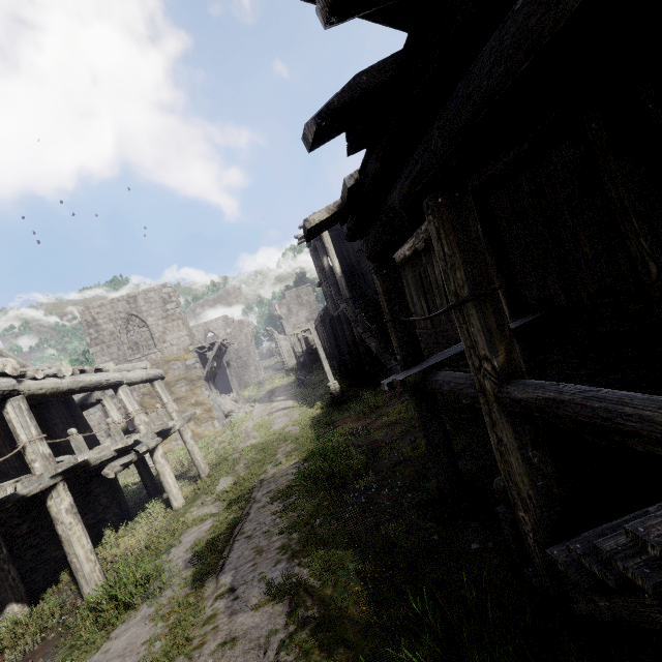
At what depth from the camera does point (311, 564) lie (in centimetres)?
489

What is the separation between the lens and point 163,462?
448 inches

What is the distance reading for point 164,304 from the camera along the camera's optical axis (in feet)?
76.9

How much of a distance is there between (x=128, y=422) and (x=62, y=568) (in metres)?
14.5

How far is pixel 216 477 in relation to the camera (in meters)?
12.0

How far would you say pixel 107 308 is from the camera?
893 inches

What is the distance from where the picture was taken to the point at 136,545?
907 centimetres

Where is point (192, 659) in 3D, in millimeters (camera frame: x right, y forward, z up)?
(-1670, 4004, -3973)

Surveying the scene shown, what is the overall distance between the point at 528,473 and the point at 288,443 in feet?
36.8

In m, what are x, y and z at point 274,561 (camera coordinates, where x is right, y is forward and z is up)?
(-0.92, 5.40, -3.75)

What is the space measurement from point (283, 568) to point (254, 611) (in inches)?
30.0

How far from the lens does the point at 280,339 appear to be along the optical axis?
44.0 m

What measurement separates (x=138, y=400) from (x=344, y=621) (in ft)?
74.5

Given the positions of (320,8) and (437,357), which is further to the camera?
(437,357)

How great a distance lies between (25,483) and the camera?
21.4ft

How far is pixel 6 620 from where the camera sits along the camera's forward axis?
21.5ft

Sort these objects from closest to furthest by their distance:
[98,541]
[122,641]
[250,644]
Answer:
[250,644] → [122,641] → [98,541]

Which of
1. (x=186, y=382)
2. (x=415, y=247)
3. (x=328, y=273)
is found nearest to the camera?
(x=415, y=247)

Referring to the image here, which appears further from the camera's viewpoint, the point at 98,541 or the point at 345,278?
the point at 345,278

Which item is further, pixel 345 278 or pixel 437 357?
pixel 345 278

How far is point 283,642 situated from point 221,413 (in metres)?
24.2

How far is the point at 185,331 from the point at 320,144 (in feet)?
75.9

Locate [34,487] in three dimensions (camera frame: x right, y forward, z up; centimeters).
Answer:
(-590, 659, -312)
